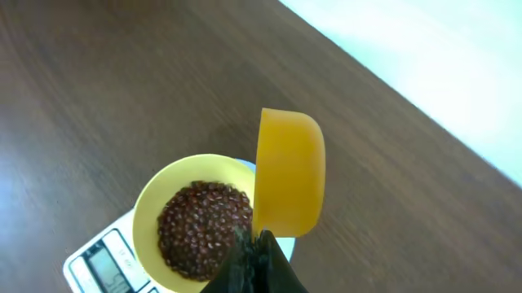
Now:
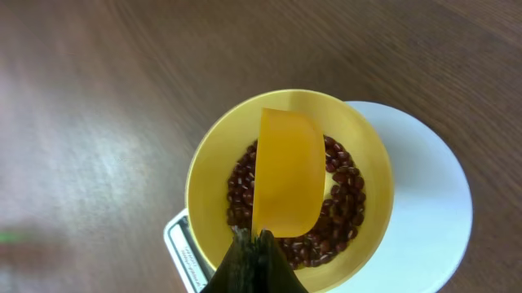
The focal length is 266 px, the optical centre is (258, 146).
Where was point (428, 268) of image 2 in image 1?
hidden
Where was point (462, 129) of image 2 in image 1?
hidden
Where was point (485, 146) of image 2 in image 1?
hidden
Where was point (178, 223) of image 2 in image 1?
[81, 255]
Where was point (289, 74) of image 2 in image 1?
[187, 132]
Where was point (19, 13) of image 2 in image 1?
out of view
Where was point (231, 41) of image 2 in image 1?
[139, 99]
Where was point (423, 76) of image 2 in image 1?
hidden
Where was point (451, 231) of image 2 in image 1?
[281, 241]
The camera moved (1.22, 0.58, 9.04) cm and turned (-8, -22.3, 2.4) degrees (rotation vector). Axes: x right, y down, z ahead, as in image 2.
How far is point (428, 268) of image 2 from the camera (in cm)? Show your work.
Same point in image 1: hidden, so can't triangulate
Estimated depth ≈ 15.3 cm
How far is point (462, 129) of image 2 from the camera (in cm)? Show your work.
Same point in image 1: hidden, so can't triangulate
Estimated depth ≈ 20.8 cm
